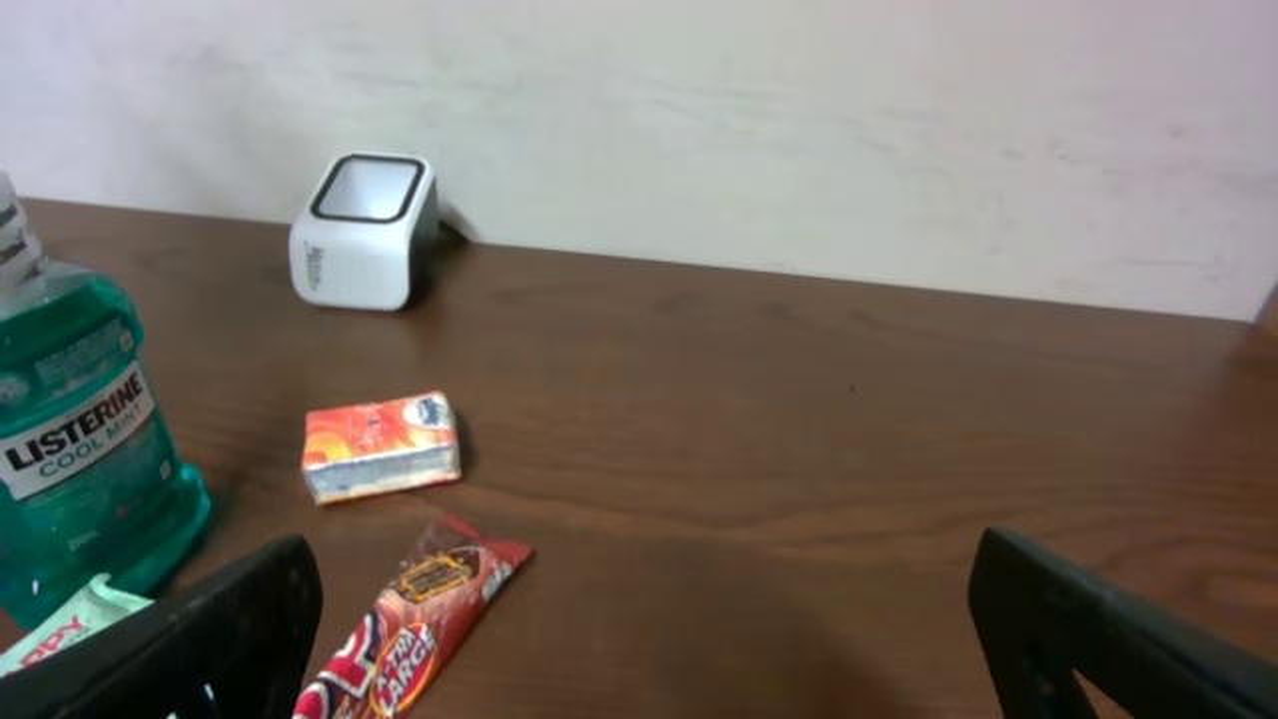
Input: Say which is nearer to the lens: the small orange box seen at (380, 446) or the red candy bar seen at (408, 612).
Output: The red candy bar
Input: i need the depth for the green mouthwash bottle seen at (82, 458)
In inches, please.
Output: Approx. 9.1in
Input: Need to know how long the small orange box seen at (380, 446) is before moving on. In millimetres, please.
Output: Approx. 72mm
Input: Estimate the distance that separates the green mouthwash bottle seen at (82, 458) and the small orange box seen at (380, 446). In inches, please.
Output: Approx. 4.5in
